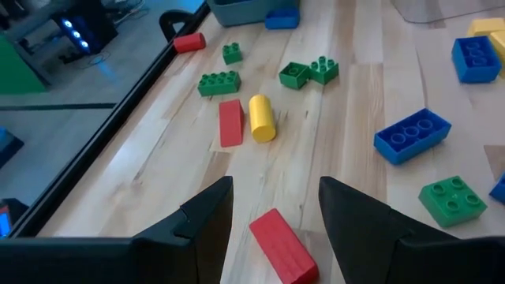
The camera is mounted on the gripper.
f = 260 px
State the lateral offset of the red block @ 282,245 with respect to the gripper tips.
1.3 centimeters right
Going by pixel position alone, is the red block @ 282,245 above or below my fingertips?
below
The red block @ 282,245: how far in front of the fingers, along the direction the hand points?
about 7.2 centimeters
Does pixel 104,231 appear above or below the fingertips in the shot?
below
